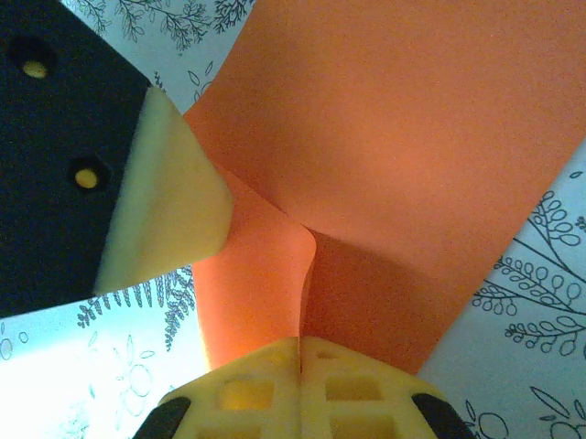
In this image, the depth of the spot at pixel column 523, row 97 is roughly 3.1 inches.
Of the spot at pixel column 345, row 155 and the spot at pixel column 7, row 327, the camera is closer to the spot at pixel column 345, row 155.
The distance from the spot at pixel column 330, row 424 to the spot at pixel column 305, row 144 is 2.7 inches.
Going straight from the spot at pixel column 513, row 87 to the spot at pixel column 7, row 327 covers 8.2 inches.
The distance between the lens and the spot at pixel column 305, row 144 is 4.0 inches.
